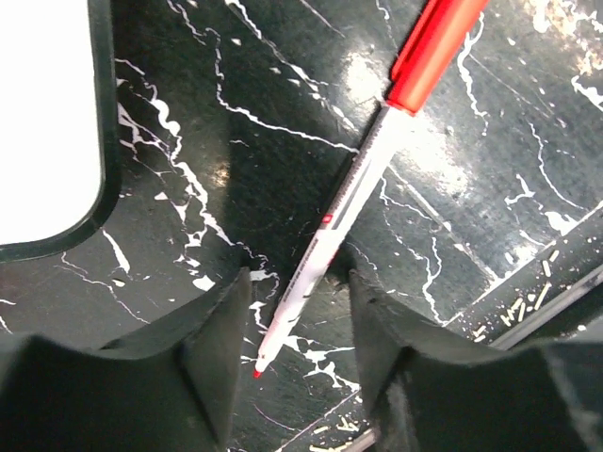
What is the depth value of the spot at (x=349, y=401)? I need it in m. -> About 0.197 m.
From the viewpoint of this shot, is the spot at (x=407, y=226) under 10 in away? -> Yes.
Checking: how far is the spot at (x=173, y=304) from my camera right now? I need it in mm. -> About 157 mm.
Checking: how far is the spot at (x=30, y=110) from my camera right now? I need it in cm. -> About 9.3 cm.
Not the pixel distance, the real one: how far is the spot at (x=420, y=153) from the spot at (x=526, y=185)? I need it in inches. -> About 1.7 in.
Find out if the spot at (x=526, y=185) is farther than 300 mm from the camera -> No.
